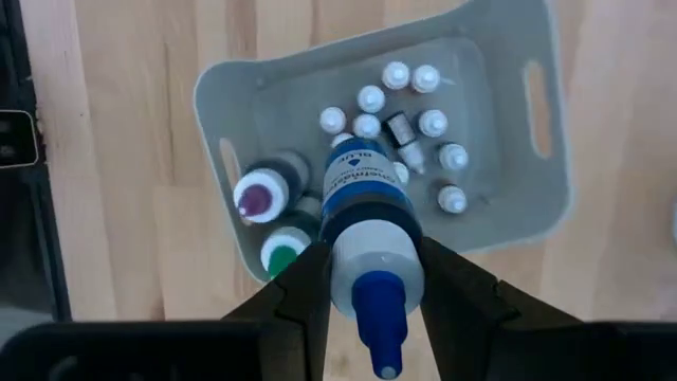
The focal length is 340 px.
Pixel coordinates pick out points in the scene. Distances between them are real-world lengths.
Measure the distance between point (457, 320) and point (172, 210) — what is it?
27.5 cm

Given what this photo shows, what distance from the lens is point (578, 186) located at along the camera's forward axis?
10.76 inches

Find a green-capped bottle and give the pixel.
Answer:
(281, 257)

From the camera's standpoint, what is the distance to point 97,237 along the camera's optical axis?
0.300m

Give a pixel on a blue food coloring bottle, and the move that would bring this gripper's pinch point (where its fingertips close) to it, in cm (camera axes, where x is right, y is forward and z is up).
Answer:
(364,212), offset (-0.3, -0.1, 1.2)

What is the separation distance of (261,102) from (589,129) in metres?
0.257

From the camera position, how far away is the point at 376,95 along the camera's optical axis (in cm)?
24.9

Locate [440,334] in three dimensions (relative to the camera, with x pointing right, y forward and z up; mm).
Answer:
(24, 83, -35)

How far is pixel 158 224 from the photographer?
0.295 meters

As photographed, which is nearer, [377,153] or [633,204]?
[377,153]

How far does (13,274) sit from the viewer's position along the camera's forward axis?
1.022 feet

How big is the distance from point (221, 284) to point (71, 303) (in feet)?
0.483

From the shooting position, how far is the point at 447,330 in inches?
3.10

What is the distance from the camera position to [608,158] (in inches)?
10.54

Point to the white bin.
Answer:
(550, 201)

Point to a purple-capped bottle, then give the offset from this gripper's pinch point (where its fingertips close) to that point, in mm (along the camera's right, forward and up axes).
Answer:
(257,198), offset (-56, 80, 15)

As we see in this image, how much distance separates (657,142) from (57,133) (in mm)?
482

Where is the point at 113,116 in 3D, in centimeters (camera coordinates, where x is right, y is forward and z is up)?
(-18.4, 27.6, 6.1)

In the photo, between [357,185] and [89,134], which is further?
[89,134]

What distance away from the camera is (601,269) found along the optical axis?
0.941 ft
